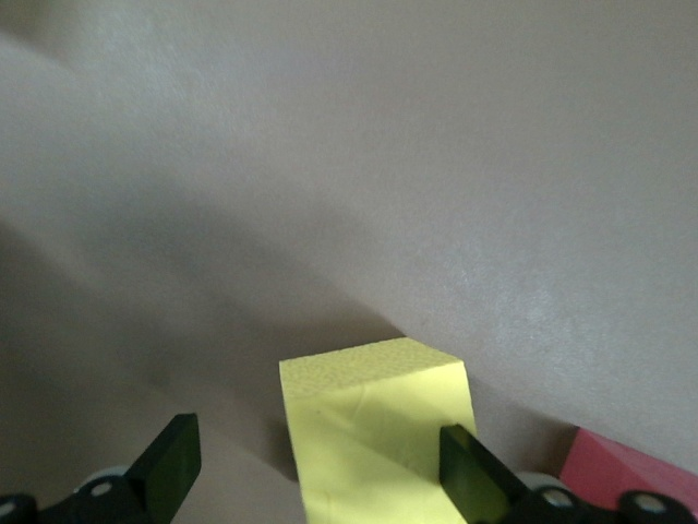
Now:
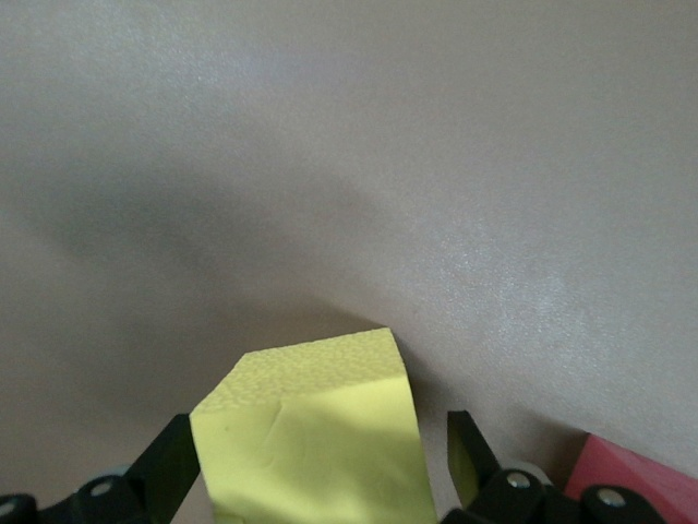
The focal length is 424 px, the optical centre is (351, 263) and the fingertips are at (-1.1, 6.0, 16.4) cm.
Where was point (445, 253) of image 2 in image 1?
[447, 272]
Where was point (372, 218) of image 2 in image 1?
[382, 243]
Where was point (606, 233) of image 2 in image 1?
[587, 251]
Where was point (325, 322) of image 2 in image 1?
[344, 334]
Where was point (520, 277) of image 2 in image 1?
[513, 291]
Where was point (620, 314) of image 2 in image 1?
[601, 322]
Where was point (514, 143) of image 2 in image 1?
[503, 176]
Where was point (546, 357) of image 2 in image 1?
[538, 360]
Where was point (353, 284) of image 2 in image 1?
[368, 300]
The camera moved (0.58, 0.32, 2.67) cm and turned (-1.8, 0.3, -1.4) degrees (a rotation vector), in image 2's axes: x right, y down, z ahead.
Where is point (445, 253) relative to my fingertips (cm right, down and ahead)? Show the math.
Match in image 1: (447, 272)
Lens distortion: small
With the camera's turn undone = (447, 272) rotated by (1.8, -0.3, 1.4) degrees = (445, 261)
Shift in y = 261 − 253 = 8 px, too small to triangulate
Depth by eye ≈ 16.8 cm
Right of the camera = (x − centre x) × depth ÷ focal length = (445 − 351) × 16.8 ÷ 424 = 3.7 cm
Down from the camera = (y − centre y) × depth ÷ focal length = (253 − 263) × 16.8 ÷ 424 = -0.4 cm
From the fingertips = (right, down, depth) − fingertips = (3.7, -0.4, 16.8) − (-1.1, 6.0, 16.4) = (4.8, -6.4, 0.4) cm
Between the fingers? no
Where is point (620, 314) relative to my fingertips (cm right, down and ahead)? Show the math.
Match in image 1: (601, 322)
Lens distortion: small
With the camera's turn undone = (601, 322) rotated by (1.8, -0.3, 1.4) degrees = (596, 314)
Shift in x = 596 − 620 = -24 px
Pixels from centre = 596 − 351 = 245 px
Depth = (focal length × move right − pixels from centre × move ahead) ÷ shift = (424 × 0.58 − 245 × 2.67) ÷ (-24) = (245.92 − 654.15) ÷ (-24) = -408.23 ÷ (-24) = 17.0 cm
Right of the camera = (x − centre x) × depth ÷ focal length = (620 − 351) × 17.0 ÷ 424 = 10.8 cm
Down from the camera = (y − centre y) × depth ÷ focal length = (314 − 263) × 17.0 ÷ 424 = 2.0 cm
From the fingertips = (right, down, depth) − fingertips = (10.8, 2.0, 17.0) − (-1.1, 6.0, 16.4) = (11.9, -4.0, 0.6) cm
Between the fingers? no
